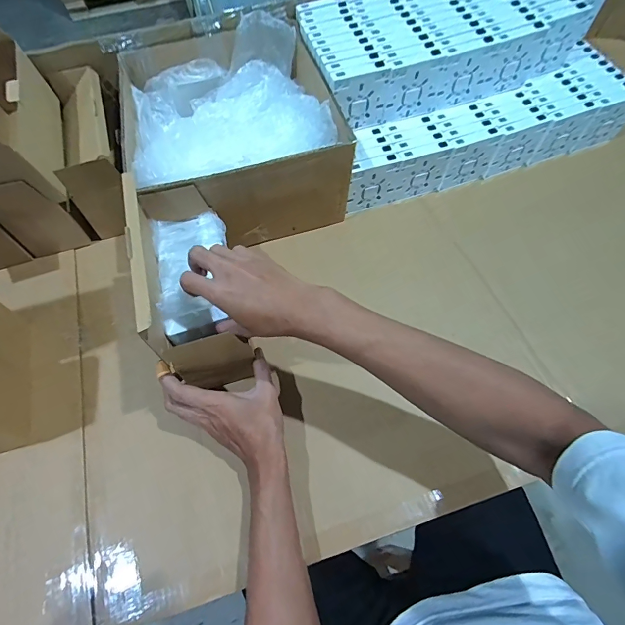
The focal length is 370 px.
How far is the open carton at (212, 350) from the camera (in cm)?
45.0
